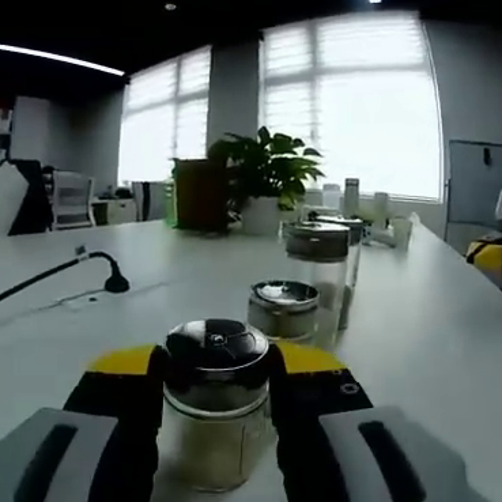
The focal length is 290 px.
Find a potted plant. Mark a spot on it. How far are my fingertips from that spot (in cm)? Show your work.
Where the fingertips would meet: pixel (212, 330), depth ~ 12.4 cm
Potted plant: pixel (271, 168), depth ~ 92.5 cm
Forward = object depth - fingertip depth = 92.5 - 12.4 = 80.1 cm
Right of the fingertips ~ 17.8 cm
Down from the fingertips ~ -22.1 cm
Straight-line distance = sqrt(forward**2 + right**2 + down**2) = sqrt(80.1**2 + 17.8**2 + (-22.1)**2) = 85.0 cm
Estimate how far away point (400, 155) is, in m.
2.015
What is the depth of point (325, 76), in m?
2.323
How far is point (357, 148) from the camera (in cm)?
224.2
